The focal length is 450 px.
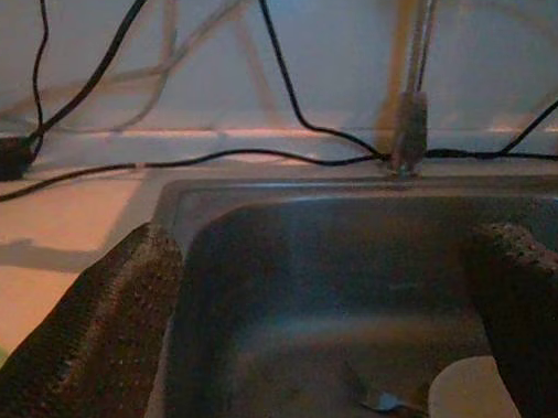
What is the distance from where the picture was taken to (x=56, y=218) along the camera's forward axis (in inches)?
15.38

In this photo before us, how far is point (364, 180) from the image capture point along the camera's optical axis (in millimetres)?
475

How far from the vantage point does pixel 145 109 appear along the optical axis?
1.587 ft

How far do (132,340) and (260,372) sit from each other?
0.40 m

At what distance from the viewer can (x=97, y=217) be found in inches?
15.46

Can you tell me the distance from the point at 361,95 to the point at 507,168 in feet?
0.64

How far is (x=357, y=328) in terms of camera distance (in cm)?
49.4

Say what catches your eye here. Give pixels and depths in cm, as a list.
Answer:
- fork [386,400]: 42.8 cm

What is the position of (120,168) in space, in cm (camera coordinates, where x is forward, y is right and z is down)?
(48.1, -17.1, -4.4)

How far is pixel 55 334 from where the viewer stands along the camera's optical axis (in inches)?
2.52

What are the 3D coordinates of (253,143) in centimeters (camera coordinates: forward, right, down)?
(50.8, -3.0, -7.3)

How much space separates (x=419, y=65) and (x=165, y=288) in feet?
1.39

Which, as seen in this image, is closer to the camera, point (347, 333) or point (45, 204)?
point (45, 204)

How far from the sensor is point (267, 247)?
1.456ft

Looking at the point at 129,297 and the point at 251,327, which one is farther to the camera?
the point at 251,327

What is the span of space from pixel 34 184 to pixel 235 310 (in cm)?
23.2

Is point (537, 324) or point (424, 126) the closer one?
point (537, 324)

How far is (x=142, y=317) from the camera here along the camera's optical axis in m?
0.08
